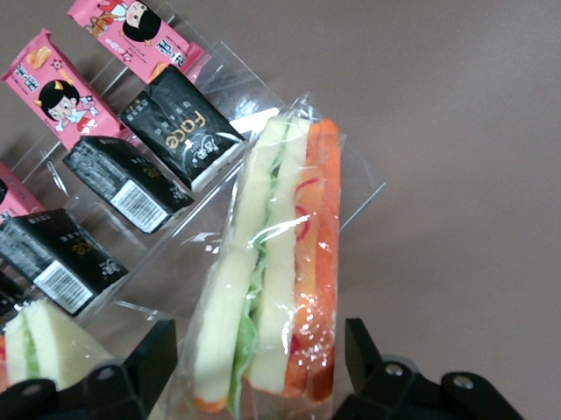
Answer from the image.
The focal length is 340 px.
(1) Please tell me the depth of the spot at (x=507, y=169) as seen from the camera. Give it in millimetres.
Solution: 357 millimetres
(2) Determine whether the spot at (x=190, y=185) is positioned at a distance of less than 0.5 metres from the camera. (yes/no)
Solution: Yes
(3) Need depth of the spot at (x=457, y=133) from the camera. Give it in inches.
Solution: 13.9 inches
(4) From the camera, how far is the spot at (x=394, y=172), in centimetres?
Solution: 35.5 centimetres
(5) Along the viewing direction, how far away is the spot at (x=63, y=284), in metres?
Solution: 0.215 metres
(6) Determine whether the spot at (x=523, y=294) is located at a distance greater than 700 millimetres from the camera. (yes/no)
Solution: No
